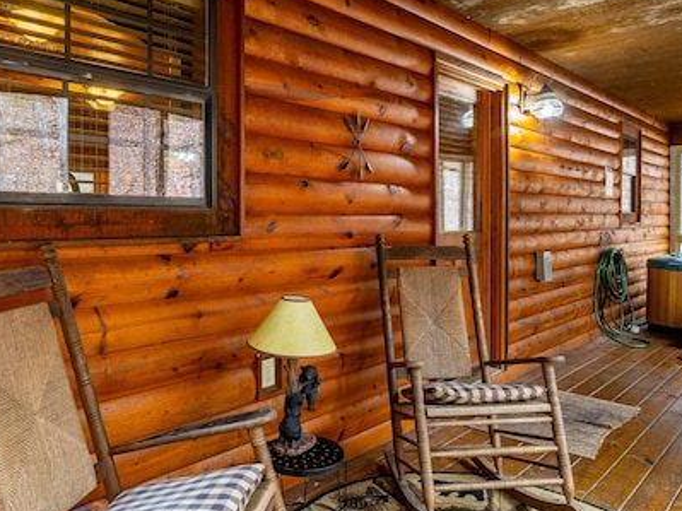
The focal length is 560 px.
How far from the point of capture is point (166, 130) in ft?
6.48

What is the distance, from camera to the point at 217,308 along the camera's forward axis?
220 cm

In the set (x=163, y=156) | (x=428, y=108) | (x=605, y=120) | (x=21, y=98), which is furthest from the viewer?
(x=605, y=120)

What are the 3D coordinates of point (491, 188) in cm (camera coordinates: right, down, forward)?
(107, -49, 422)

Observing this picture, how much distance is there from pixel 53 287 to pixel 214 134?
0.85 metres

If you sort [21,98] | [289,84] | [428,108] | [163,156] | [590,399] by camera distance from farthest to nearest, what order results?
[590,399]
[428,108]
[289,84]
[163,156]
[21,98]

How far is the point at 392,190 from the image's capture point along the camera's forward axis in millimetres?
3133

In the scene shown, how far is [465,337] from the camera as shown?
295cm

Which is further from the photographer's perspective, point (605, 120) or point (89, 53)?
point (605, 120)

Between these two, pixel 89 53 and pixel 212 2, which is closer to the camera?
pixel 89 53

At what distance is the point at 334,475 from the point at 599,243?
14.3 feet

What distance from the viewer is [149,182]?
193cm

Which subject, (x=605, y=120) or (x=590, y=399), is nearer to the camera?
(x=590, y=399)

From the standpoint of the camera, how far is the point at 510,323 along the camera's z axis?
14.3ft

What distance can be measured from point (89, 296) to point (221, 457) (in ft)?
2.87

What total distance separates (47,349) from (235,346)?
862mm

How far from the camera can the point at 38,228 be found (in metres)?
1.62

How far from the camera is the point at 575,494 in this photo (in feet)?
8.73

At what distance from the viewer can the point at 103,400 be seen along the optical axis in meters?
1.84

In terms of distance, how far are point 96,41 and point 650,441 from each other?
336cm

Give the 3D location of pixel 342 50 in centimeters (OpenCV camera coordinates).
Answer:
(0, -103, 279)

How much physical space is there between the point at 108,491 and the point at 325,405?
4.21 feet

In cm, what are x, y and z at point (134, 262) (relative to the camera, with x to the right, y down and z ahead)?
(-72, 2, 190)
